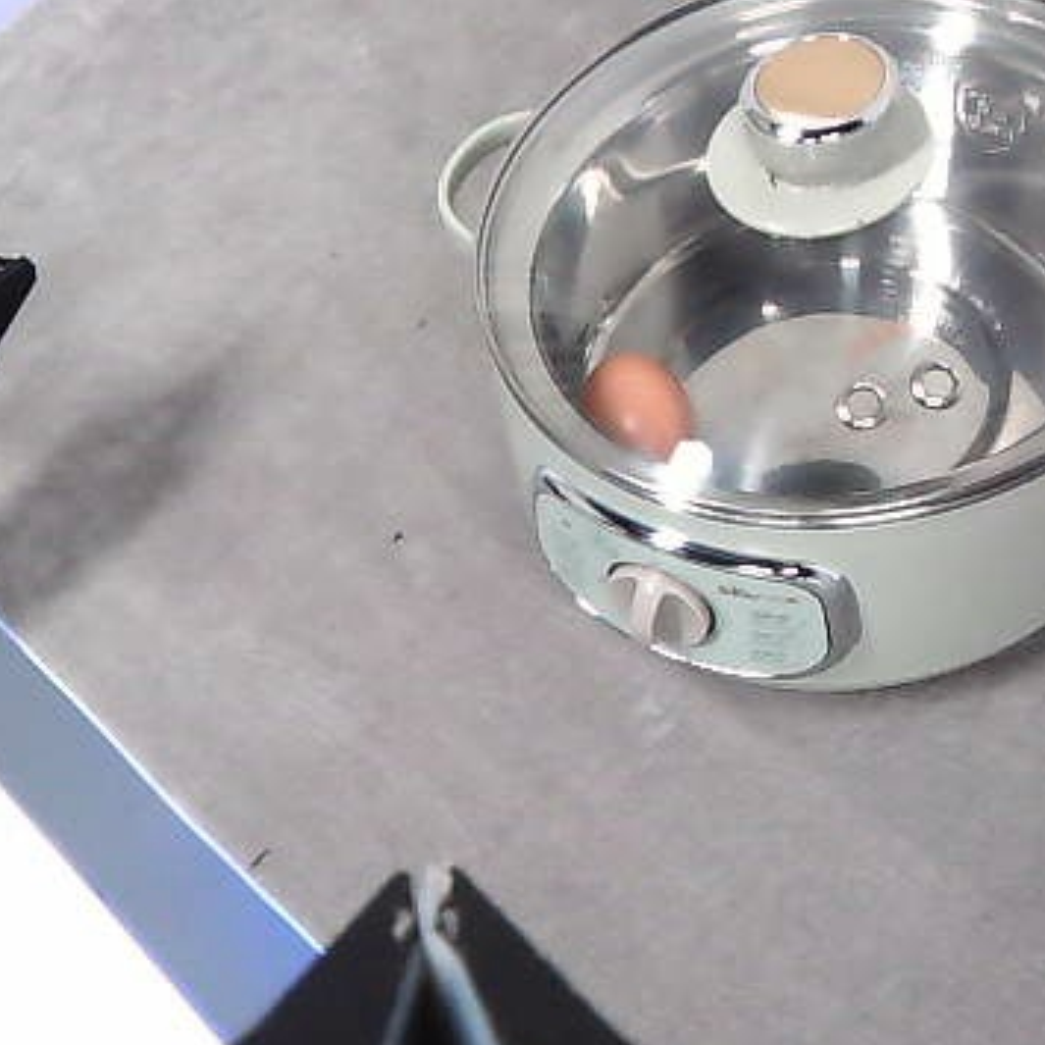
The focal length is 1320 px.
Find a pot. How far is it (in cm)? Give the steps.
Pixel: (996, 610)
Endpoints: (673, 9), (1044, 624)
Apparent span = √((1044 - 673)² + (624 - 9)²) = 718 px
Real span ≈ 26.3 cm
Distance from the camera = focal length · real span / apparent span = 1320 · 26.3 / 718 = 48.4 cm
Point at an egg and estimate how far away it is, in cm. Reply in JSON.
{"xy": [640, 395], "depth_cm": 52.8}
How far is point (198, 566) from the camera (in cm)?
62.4
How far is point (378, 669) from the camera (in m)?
0.573
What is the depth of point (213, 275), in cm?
71.0
